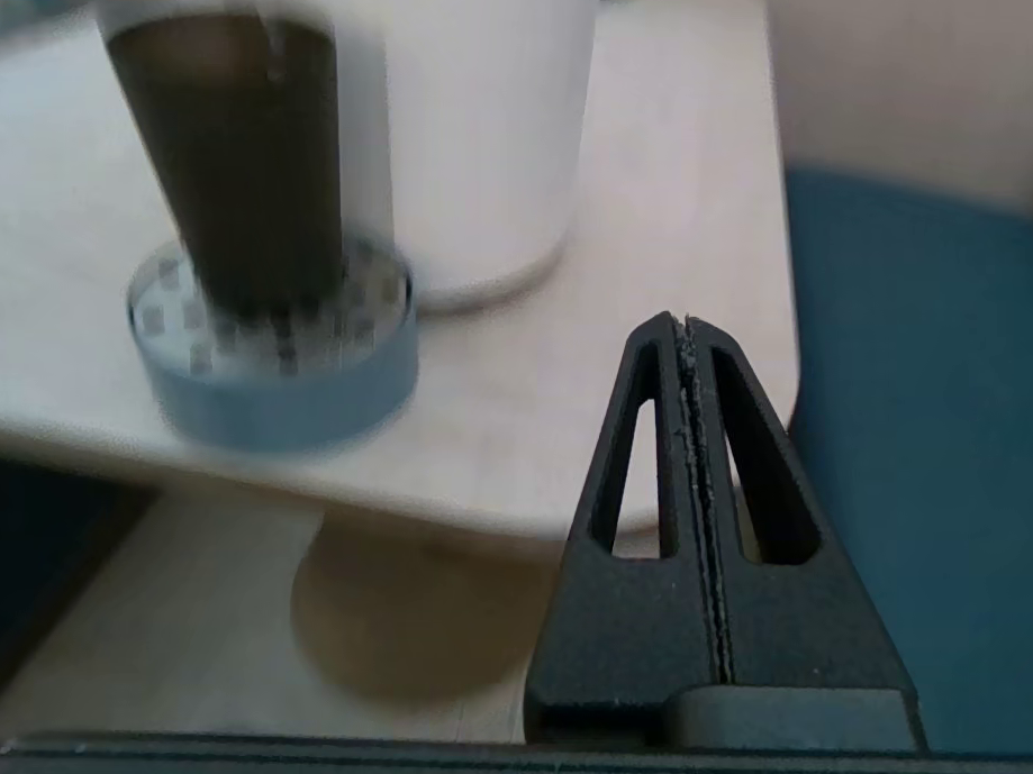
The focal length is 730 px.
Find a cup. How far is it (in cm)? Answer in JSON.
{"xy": [232, 160], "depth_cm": 26.5}
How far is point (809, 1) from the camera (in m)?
1.155
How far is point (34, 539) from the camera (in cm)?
84.8
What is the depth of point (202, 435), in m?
0.307
